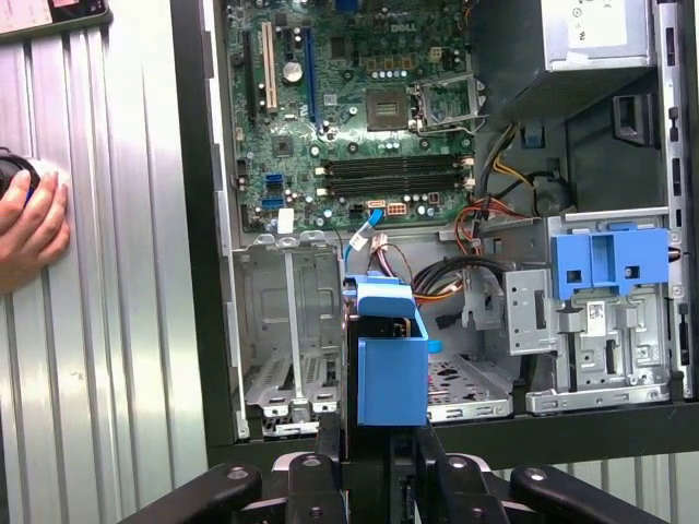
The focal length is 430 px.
From the viewpoint of this photo, the surface at <359, 507> is 0.13 meters away.
Seen from the camera, the surface at <257, 134> lies at a depth of 0.44 meters.
In this image, the depth of the surface at <60, 80> is roughly 0.45 meters.
Of the surface at <87, 98> and the surface at <240, 397>, the one in front from the camera's view is the surface at <240, 397>.
Measured from the camera, the surface at <36, 126> is 0.45 meters away.
The estimated depth of the surface at <604, 438> from the camera is 0.30 meters.
The straight-line distance between the surface at <36, 126> and the surface at <240, 397> is 0.38 meters.
